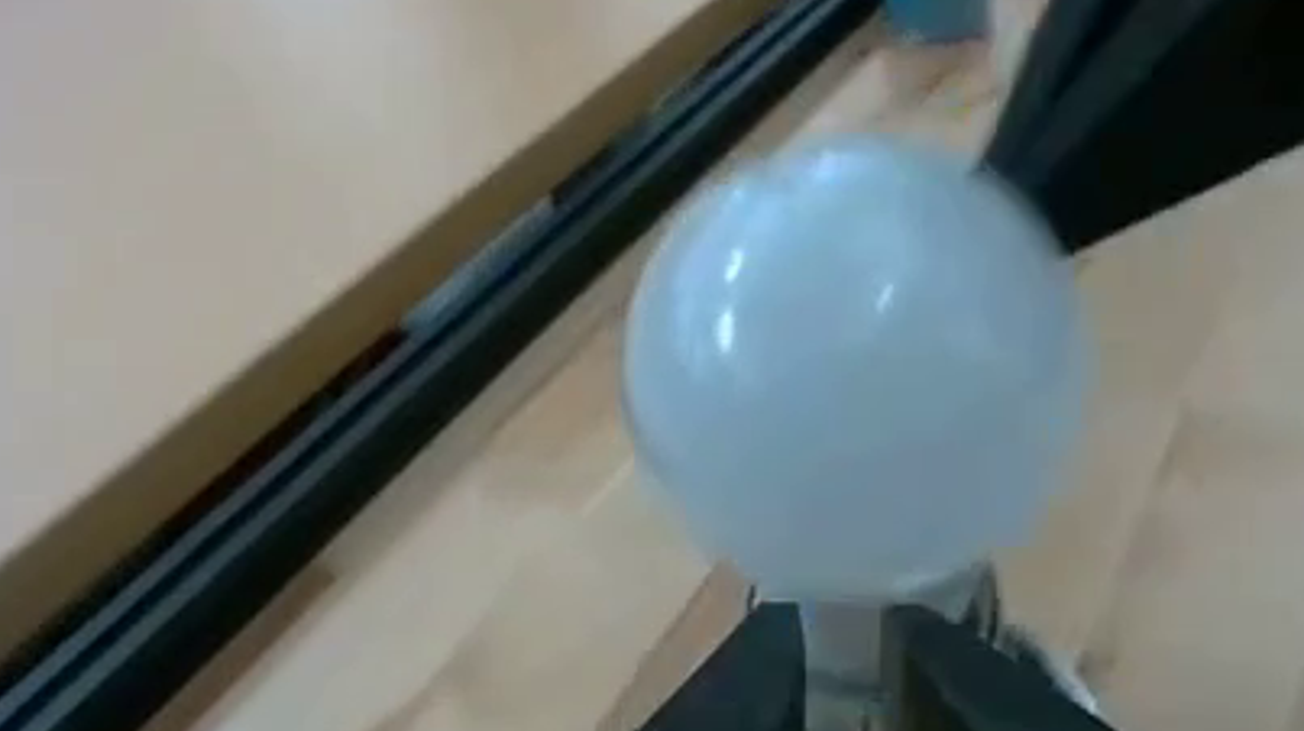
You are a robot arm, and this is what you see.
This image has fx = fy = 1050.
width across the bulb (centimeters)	5.4
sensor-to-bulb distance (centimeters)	11.1
